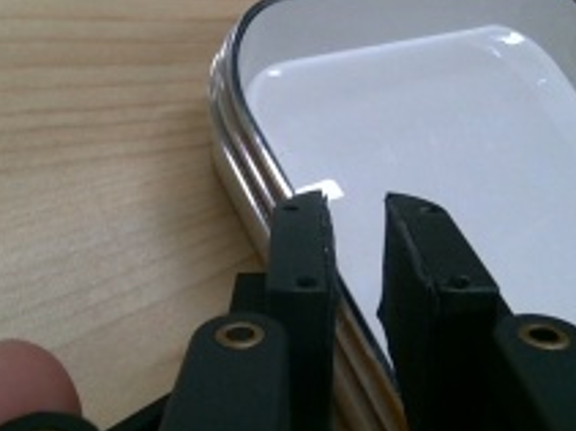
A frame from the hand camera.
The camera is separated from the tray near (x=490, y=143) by 187mm.
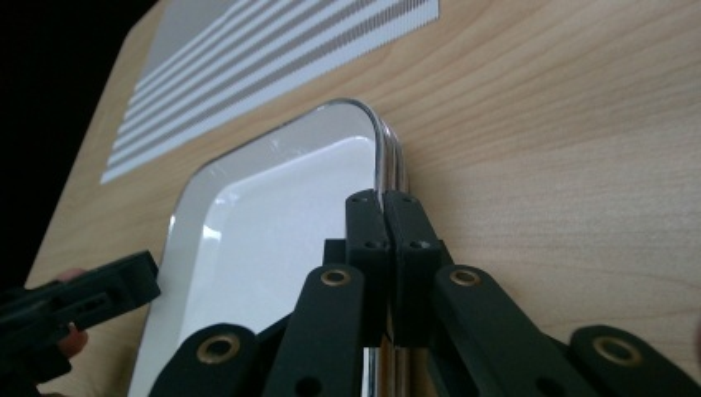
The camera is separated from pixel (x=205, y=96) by 323mm.
